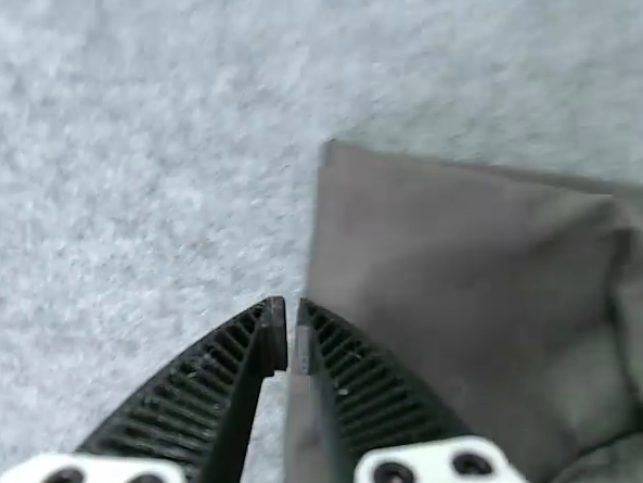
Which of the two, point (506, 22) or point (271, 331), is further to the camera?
point (506, 22)

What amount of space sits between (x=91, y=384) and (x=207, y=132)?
3.93 inches

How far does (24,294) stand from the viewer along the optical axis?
6.38 inches

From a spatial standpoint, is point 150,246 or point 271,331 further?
point 150,246

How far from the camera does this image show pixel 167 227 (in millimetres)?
158

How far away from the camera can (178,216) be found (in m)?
0.157

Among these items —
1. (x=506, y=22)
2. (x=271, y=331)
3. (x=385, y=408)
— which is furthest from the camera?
(x=506, y=22)

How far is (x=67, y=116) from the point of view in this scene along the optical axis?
14.5 cm

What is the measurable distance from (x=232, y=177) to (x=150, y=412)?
0.083 m

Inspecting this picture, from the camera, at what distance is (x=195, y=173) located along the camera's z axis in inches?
6.02

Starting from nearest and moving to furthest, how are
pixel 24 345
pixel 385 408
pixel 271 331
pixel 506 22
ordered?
pixel 385 408, pixel 271 331, pixel 506 22, pixel 24 345

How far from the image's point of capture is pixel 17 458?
0.605 ft

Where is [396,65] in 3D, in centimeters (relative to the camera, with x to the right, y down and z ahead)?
(2.2, -5.2, 14.6)

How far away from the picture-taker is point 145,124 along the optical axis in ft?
0.484

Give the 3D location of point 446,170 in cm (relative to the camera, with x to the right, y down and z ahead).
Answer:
(3.9, -2.2, 15.7)

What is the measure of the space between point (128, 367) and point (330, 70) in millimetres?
122

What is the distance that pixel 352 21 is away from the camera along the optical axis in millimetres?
142

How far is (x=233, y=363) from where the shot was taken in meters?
0.106

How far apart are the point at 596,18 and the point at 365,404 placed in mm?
131

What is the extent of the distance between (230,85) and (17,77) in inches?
2.44

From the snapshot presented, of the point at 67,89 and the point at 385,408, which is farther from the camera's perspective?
the point at 67,89

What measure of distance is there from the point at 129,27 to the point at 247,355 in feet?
0.325

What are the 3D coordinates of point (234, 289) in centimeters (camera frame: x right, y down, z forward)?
(-2.9, 1.6, 16.6)
